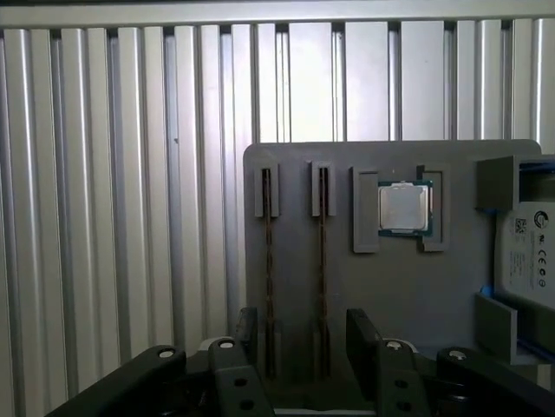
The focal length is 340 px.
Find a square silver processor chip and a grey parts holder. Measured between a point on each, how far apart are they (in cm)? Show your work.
Square silver processor chip: at (405, 208), depth ≈ 22.7 cm
Grey parts holder: at (414, 286), depth ≈ 23.7 cm
Offset in the image plane ≈ 5.5 cm
Depth offset = 23.7 − 22.7 = 1.0 cm
Distance = √(offset in the image plane² + depth offset²) = √(5.5² + 1.0²) = 5.6 cm
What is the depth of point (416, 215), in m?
0.226
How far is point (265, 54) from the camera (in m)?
0.239
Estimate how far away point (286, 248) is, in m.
0.236
